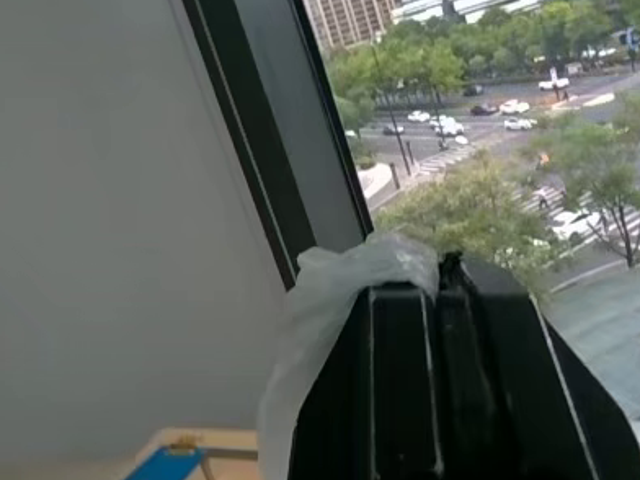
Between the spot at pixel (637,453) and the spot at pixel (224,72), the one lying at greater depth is the spot at pixel (224,72).
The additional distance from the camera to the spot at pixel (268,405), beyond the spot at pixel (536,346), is 41 millimeters.
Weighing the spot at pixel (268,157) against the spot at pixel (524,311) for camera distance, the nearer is the spot at pixel (524,311).
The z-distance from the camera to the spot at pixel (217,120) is 908 millimeters.
